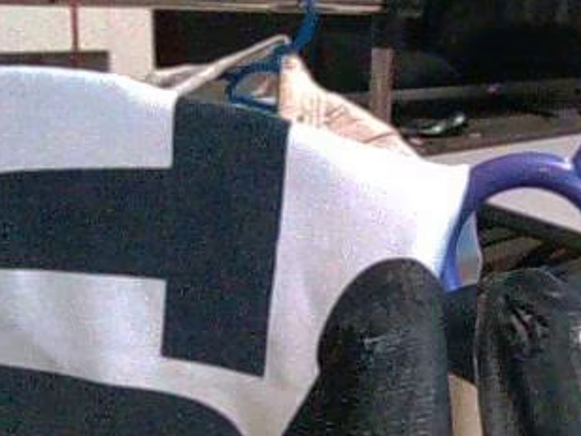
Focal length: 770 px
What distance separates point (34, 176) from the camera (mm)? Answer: Its depth is about 215 millimetres.
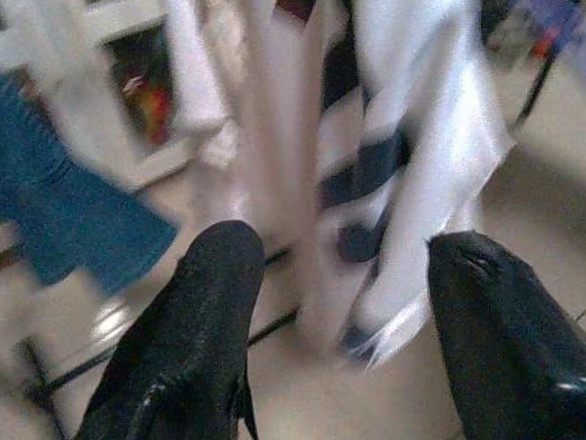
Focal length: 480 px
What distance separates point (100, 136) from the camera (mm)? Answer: Its depth is about 972 millimetres.
